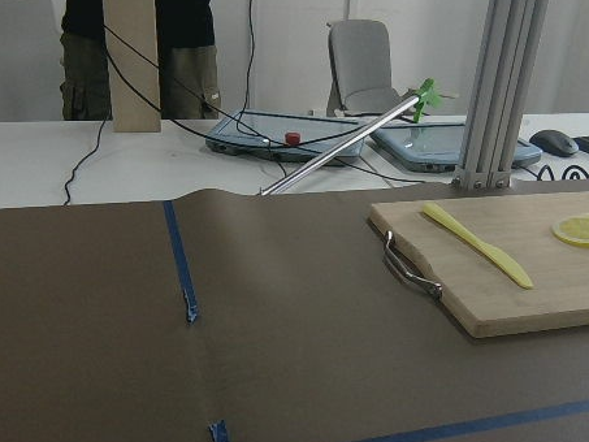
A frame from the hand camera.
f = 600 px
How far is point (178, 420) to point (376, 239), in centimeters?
31.2 cm
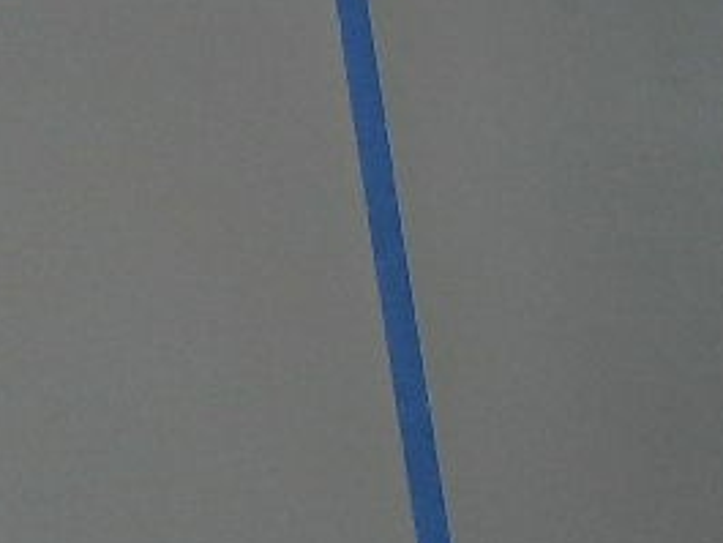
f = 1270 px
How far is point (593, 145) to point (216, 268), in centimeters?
12.3 cm
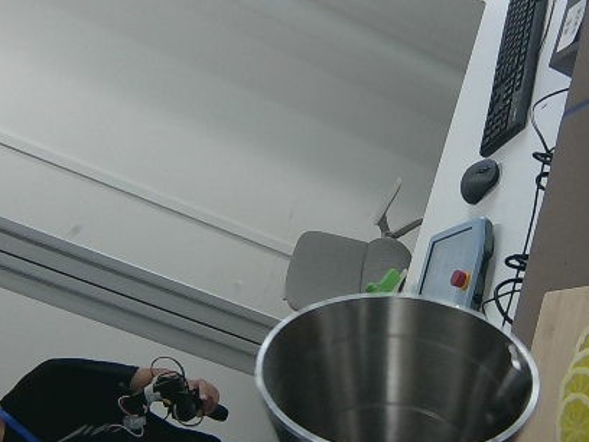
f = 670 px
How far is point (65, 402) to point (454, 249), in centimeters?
105.4 cm
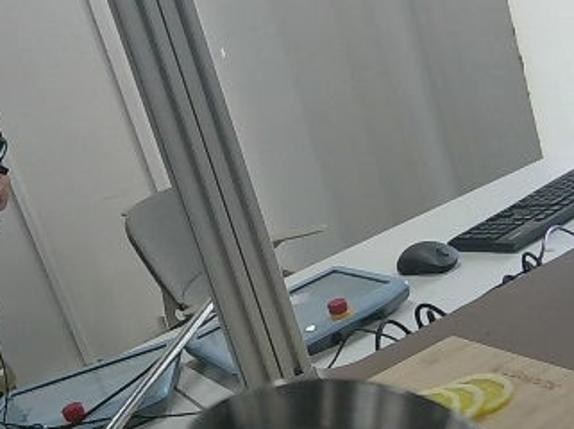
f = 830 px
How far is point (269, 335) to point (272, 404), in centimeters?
50.4 cm
